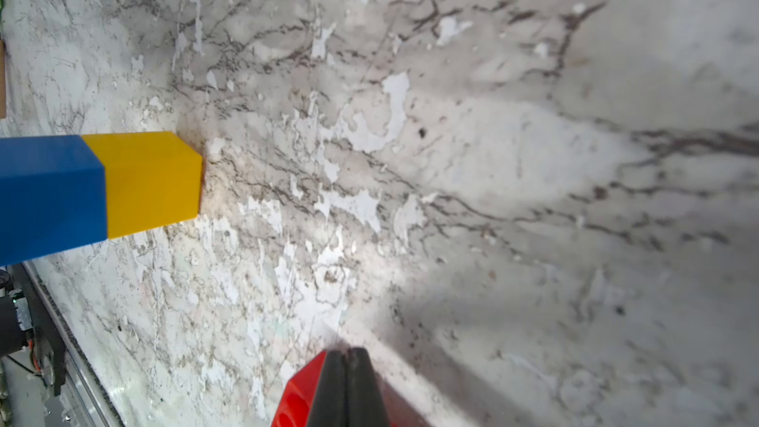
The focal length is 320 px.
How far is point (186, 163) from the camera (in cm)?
14.7
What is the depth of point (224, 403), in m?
0.171
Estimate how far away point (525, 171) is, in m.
0.078
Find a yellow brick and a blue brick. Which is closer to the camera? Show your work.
Yellow brick: pixel (151, 166), depth: about 13.3 cm
Blue brick: pixel (24, 185), depth: about 10.3 cm
Compare the depths: 10.3 < 13.3
Answer: blue brick
